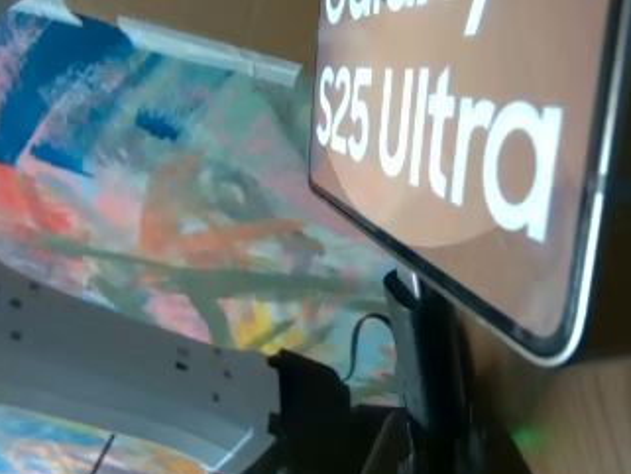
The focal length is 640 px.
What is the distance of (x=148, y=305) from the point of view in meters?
1.290

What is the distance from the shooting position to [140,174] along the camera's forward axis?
1.060 metres

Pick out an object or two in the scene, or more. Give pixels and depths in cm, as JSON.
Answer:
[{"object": "black connector", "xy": [429, 362], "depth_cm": 8.5}]

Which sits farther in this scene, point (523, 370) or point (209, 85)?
point (209, 85)

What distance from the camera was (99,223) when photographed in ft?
3.726

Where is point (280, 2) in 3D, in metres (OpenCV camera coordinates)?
(-0.043, -0.304, 0.839)

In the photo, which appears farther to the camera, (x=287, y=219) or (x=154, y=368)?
(x=287, y=219)

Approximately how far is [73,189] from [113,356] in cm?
77.9

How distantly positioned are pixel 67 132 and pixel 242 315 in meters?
0.494

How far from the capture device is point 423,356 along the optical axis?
0.086m

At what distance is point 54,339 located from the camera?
351 millimetres

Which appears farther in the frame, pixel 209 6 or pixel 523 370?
pixel 209 6

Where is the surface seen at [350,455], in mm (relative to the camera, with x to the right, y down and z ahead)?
(25, 143, 424)

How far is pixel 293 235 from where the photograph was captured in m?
1.165

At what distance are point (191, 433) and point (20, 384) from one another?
0.094m

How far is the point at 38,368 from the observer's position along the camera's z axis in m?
0.345

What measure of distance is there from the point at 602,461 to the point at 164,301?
104.4 centimetres

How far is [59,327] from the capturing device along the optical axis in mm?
355
